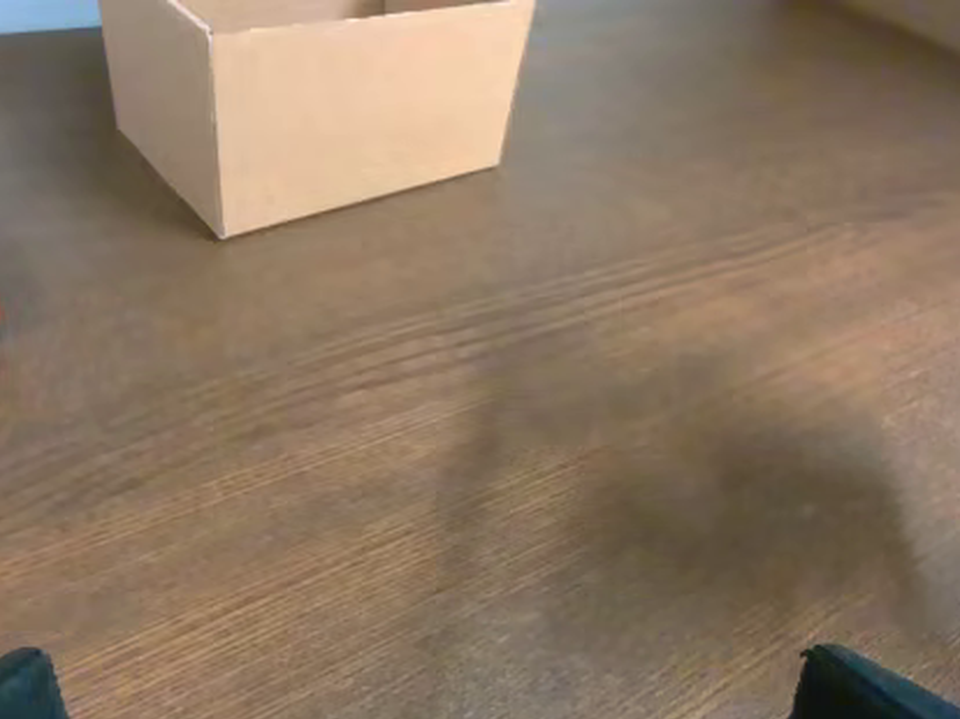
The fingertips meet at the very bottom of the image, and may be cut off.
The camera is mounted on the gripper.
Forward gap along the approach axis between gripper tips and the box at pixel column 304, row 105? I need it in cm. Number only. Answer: 31.7
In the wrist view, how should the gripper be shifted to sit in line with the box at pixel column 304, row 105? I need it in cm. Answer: 6.3 left; 4.9 up
